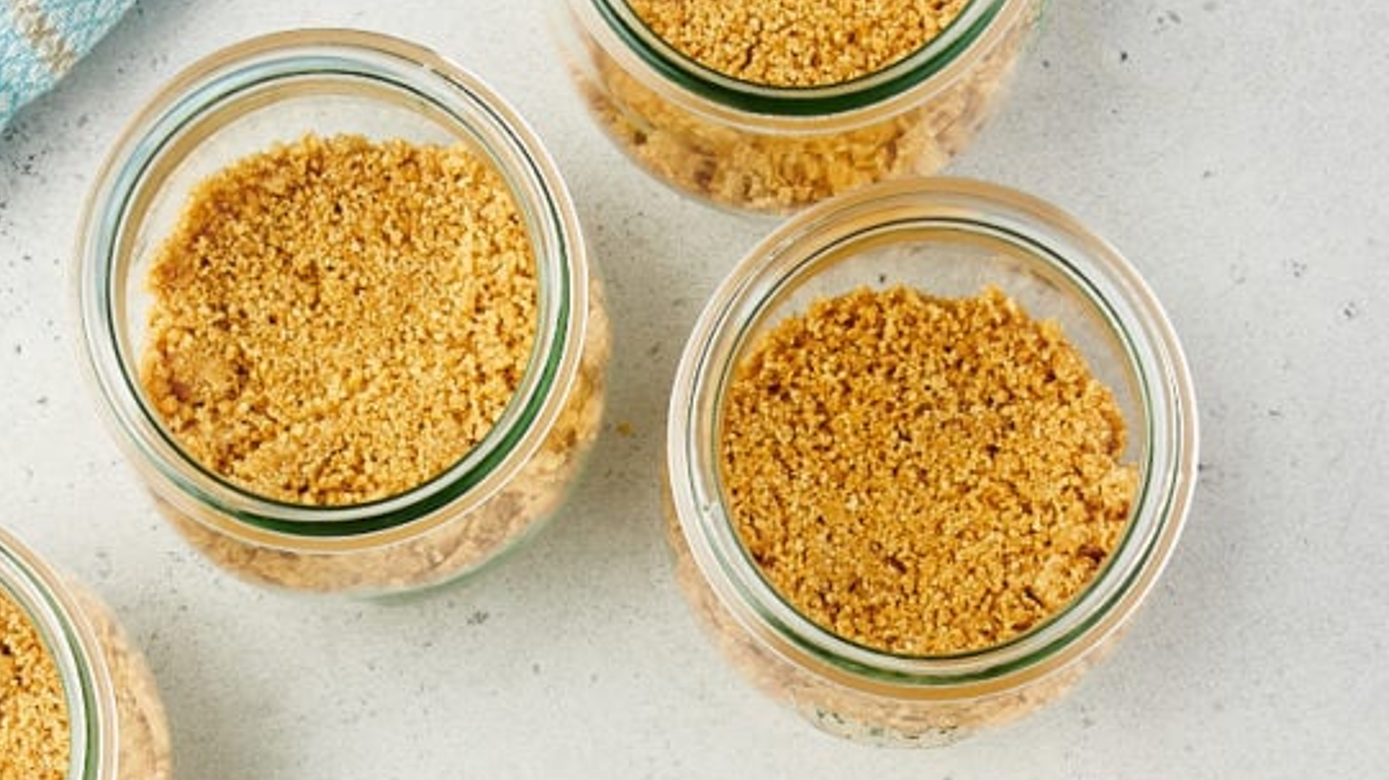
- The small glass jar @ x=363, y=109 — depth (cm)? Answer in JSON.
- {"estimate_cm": 57.1}
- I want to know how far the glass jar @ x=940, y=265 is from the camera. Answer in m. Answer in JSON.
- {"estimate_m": 0.567}
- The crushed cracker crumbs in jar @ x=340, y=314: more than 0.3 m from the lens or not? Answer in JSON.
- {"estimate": true}
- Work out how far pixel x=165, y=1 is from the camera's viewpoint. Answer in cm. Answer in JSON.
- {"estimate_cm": 59.8}
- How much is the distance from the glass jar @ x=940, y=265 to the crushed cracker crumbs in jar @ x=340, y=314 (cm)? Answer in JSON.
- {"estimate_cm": 9.9}
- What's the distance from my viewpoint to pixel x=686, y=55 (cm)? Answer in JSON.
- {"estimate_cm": 55.5}
